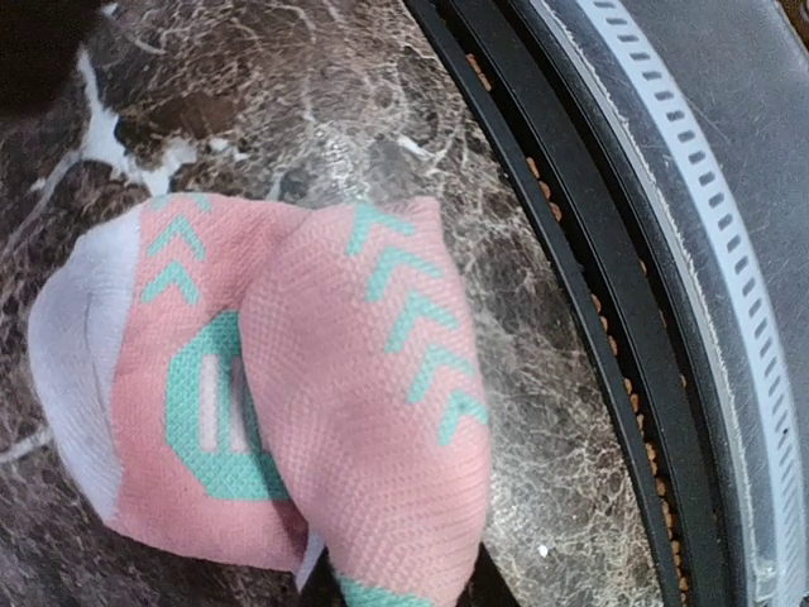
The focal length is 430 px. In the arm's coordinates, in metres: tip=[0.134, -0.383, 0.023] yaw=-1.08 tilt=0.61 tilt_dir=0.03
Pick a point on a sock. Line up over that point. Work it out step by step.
Sock: pixel (358, 338)
Where the gripper would land: (404, 535)
Error right in the picture ≈ -0.016 m
Error up in the picture ≈ 0.046 m
Picture right, in the arm's axes = (cos(yaw), sin(yaw)) = (cos(-1.08), sin(-1.08)) = (0.471, -0.882)
Picture up, in the arm's axes = (-sin(yaw), cos(yaw)) = (0.882, 0.471)
Move = error right × picture right + error up × picture up = -0.016 × (0.471, -0.882) + 0.046 × (0.882, 0.471) = (0.033, 0.036) m
Goal = tip + move = (0.134, -0.383) + (0.033, 0.036) = (0.167, -0.347) m
Length of the move = √(0.033² + 0.036²) = 0.049 m
Lined up before the move (within 0.02 m)? 0.049 ≥ 0.02, so no
